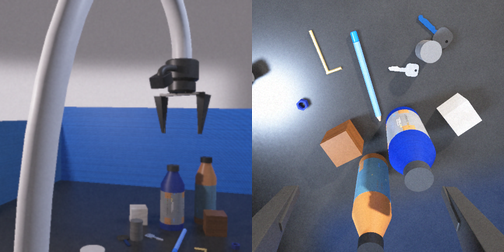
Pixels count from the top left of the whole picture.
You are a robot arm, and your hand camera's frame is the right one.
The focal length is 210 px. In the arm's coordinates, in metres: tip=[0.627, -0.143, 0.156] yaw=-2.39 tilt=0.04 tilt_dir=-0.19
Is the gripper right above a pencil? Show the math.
Pencil: at (365, 74)
Where the gripper would land: (375, 90)
Offset right in the picture ≈ -0.014 m
Offset up in the picture ≈ 0.026 m
Picture right, in the arm's axes = (cos(yaw), sin(yaw)) = (cos(-2.39), sin(-2.39)) = (-0.731, -0.683)
Picture up, in the arm's axes = (-sin(yaw), cos(yaw)) = (0.683, -0.731)
Move = offset right × picture right + offset up × picture up = -0.014 × (-0.731, -0.683) + 0.026 × (0.683, -0.731) = (0.028, -0.009) m
Target = tip + move = (0.627, -0.143) + (0.028, -0.009) = (0.655, -0.152) m
Distance to move = √(0.028² + (-0.009)²) = 0.029 m
Lined up (within 0.02 m)? 0.029 ≥ 0.02, so no
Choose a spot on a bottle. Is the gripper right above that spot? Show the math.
Bottle: at (410, 148)
Where the gripper would land: (375, 90)
Offset right in the picture ≈ 0.042 m
Offset up in the picture ≈ -0.036 m
Picture right, in the arm's axes = (cos(yaw), sin(yaw)) = (cos(-2.39), sin(-2.39)) = (-0.731, -0.683)
Picture up, in the arm's axes = (-sin(yaw), cos(yaw)) = (0.683, -0.731)
Move = offset right × picture right + offset up × picture up = 0.042 × (-0.731, -0.683) + (-0.036) × (0.683, -0.731) = (-0.055, -0.002) m
Target = tip + move = (0.627, -0.143) + (-0.055, -0.002) = (0.572, -0.145) m
Distance to move = √((-0.055)² + (-0.002)²) = 0.055 m
Lined up (within 0.02 m)? 0.055 ≥ 0.02, so no
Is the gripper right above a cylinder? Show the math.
Cylinder: at (428, 51)
Where the gripper would land: (375, 90)
Offset right in the picture ≈ 0.069 m
Offset up in the picture ≈ 0.062 m
Picture right, in the arm's axes = (cos(yaw), sin(yaw)) = (cos(-2.39), sin(-2.39)) = (-0.731, -0.683)
Picture up, in the arm's axes = (-sin(yaw), cos(yaw)) = (0.683, -0.731)
Move = offset right × picture right + offset up × picture up = 0.069 × (-0.731, -0.683) + 0.062 × (0.683, -0.731) = (-0.008, -0.092) m
Target = tip + move = (0.627, -0.143) + (-0.008, -0.092) = (0.619, -0.235) m
Distance to move = √((-0.008)² + (-0.092)²) = 0.092 m
Lined up (within 0.02 m)? 0.092 ≥ 0.02, so no
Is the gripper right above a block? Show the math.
Block: at (342, 143)
Where the gripper would land: (375, 90)
Offset right in the picture ≈ -0.047 m
Offset up in the picture ≈ -0.072 m
Picture right, in the arm's axes = (cos(yaw), sin(yaw)) = (cos(-2.39), sin(-2.39)) = (-0.731, -0.683)
Picture up, in the arm's axes = (-sin(yaw), cos(yaw)) = (0.683, -0.731)
Move = offset right × picture right + offset up × picture up = -0.047 × (-0.731, -0.683) + (-0.072) × (0.683, -0.731) = (-0.015, 0.085) m
Target = tip + move = (0.627, -0.143) + (-0.015, 0.085) = (0.612, -0.058) m
Distance to move = √((-0.015)² + 0.085²) = 0.086 m
Lined up (within 0.02 m)? 0.086 ≥ 0.02, so no
